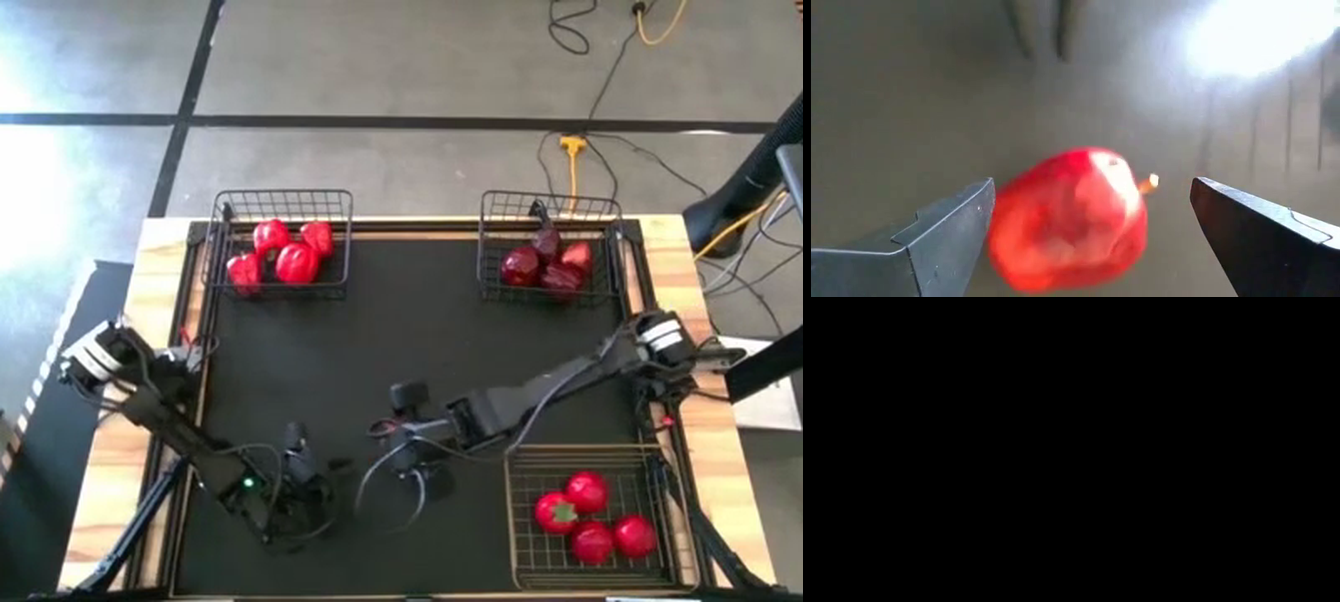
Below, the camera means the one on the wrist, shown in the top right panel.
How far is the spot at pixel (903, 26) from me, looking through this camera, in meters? 0.188 m
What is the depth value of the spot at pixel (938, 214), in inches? 2.9 in
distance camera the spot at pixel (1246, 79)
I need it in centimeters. 26.7 cm
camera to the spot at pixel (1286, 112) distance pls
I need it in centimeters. 27.4 cm
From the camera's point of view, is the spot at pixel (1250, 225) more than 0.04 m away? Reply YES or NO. YES
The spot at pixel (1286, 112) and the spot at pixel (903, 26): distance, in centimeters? 35.4 cm
